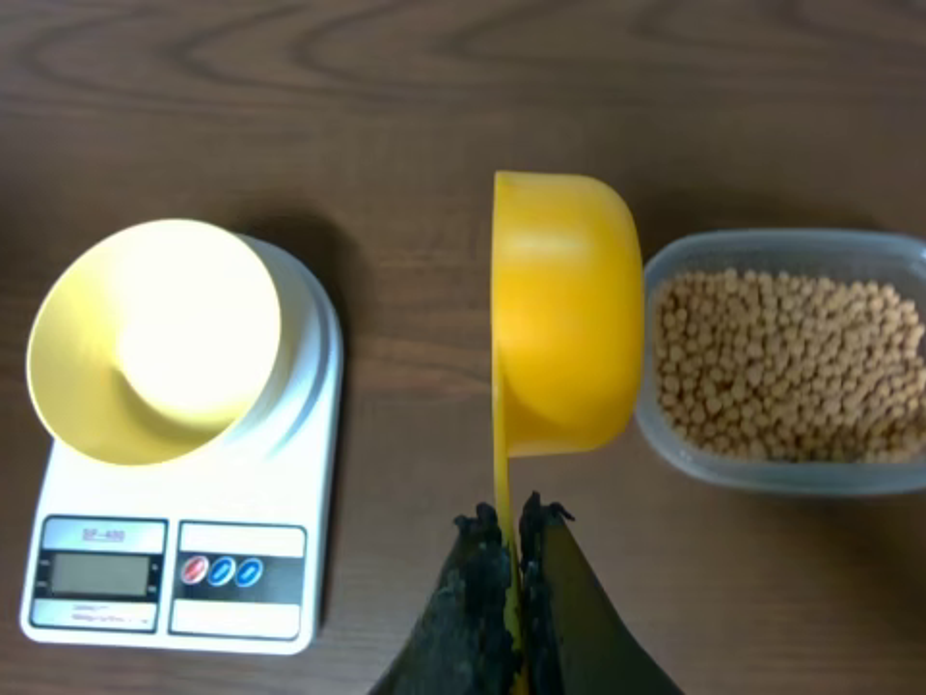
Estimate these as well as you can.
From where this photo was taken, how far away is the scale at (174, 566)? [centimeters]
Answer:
31.7
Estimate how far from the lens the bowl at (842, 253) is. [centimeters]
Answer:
30.0
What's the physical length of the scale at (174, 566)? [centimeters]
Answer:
21.1
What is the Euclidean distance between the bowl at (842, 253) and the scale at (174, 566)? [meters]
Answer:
0.366
